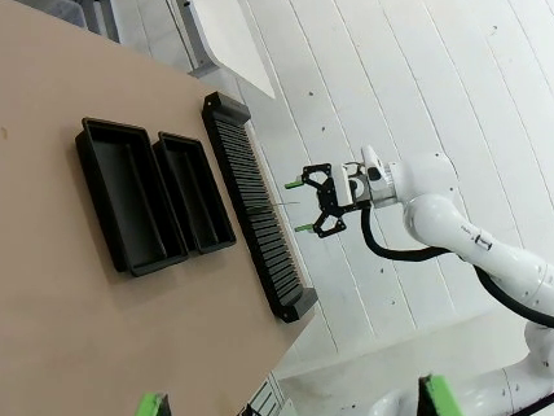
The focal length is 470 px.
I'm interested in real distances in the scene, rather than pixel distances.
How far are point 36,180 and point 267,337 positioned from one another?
0.52m

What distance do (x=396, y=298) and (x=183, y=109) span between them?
147.7 cm

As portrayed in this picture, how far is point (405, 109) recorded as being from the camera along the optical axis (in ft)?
6.54

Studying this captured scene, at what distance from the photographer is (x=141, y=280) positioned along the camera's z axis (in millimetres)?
543

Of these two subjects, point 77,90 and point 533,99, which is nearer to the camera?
point 77,90

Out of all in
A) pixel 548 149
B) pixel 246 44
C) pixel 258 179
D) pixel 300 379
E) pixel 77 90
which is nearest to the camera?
pixel 77 90

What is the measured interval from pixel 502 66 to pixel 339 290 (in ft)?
4.12

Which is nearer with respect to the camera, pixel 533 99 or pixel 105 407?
pixel 105 407

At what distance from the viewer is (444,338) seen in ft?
6.22

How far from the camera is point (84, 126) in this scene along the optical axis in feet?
1.61

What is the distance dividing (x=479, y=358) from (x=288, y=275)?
51.27 inches

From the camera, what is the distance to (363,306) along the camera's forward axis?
6.741 ft

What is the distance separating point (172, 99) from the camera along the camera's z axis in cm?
81.5

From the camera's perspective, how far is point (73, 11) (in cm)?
192.9

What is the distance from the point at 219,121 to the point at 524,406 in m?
0.86

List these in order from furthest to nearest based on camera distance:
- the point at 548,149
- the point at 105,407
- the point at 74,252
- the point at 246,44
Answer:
the point at 548,149
the point at 246,44
the point at 74,252
the point at 105,407

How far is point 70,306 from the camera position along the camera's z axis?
41.6cm

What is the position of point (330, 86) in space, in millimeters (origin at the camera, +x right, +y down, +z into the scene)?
(241, -565, 2109)

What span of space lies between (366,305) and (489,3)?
4.941 feet

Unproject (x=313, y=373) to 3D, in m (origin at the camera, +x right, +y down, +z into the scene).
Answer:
(0.167, 0.771, 2.088)

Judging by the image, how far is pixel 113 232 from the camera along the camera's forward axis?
0.50 metres

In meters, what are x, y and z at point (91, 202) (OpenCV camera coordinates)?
(-0.212, -0.009, 0.507)

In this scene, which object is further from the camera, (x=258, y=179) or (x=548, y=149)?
(x=548, y=149)
